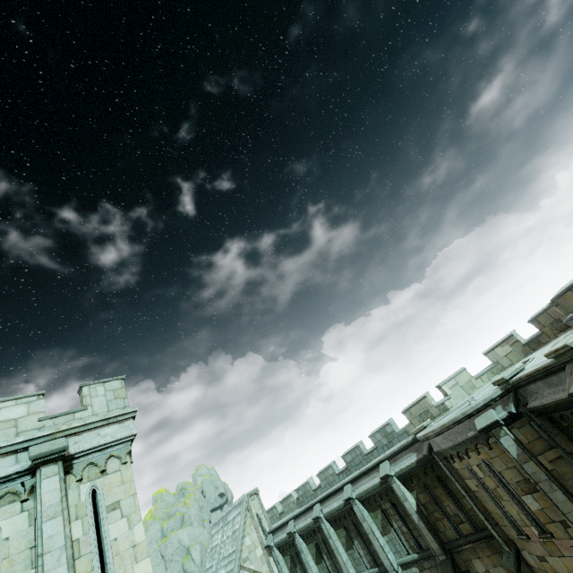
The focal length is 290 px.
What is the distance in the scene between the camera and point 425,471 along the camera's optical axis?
15227mm

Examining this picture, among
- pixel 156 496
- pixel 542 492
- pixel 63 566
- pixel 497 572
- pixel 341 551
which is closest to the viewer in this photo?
pixel 63 566

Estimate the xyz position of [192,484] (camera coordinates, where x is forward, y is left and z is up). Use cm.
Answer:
(4734, 1561, -3277)

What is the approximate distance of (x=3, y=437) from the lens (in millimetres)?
7273

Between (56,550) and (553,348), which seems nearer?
(56,550)

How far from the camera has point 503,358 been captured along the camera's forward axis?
1784cm

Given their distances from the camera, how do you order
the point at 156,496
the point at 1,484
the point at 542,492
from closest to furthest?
the point at 1,484, the point at 542,492, the point at 156,496

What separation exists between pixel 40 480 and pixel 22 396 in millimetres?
2429

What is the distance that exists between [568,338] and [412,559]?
1559cm

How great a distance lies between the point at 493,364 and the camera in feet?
59.4

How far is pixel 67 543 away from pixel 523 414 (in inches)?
544

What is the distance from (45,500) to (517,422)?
47.1 feet

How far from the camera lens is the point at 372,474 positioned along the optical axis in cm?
1731

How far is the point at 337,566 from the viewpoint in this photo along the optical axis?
63.3ft

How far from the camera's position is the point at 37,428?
7.74 m

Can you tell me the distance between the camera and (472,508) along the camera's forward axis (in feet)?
44.9

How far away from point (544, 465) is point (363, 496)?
37.0 feet

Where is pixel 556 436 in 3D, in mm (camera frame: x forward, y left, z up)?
(9430, -8885, -4936)

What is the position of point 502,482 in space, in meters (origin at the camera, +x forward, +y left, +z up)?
(10.72, -8.09, -7.32)

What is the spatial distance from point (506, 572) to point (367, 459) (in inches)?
382

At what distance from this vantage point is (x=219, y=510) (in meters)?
51.0

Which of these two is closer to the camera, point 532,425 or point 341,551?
point 532,425
